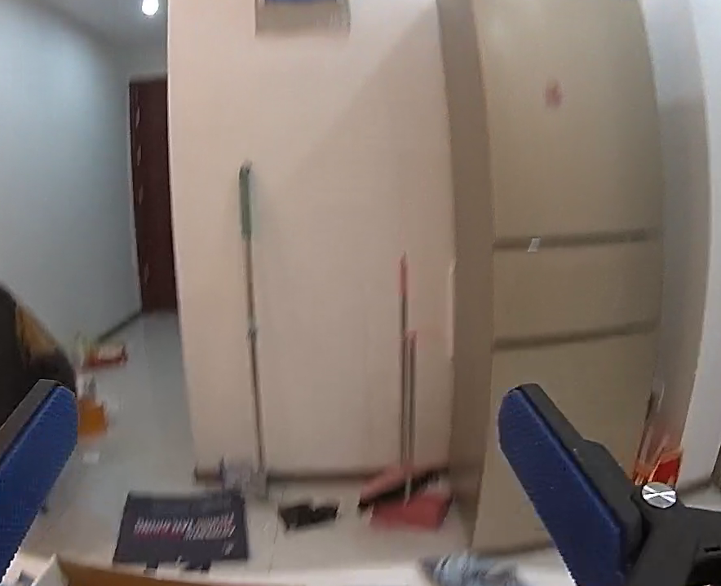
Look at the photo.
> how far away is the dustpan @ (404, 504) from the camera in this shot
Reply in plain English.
Measured from the camera, the dustpan @ (404, 504) is 1.56 meters away.
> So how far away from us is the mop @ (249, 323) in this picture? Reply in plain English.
From the viewpoint of this photo, the mop @ (249, 323) is 1.65 meters away.
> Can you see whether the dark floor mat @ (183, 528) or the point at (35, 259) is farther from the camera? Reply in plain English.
Ranking the dark floor mat @ (183, 528) and the point at (35, 259) by depth, the farther comes out as the point at (35, 259).
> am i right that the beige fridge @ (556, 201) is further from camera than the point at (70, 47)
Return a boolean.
false
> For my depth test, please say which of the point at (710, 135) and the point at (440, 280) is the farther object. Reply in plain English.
Between the point at (440, 280) and the point at (710, 135), the one that lies farther from the camera is the point at (440, 280).
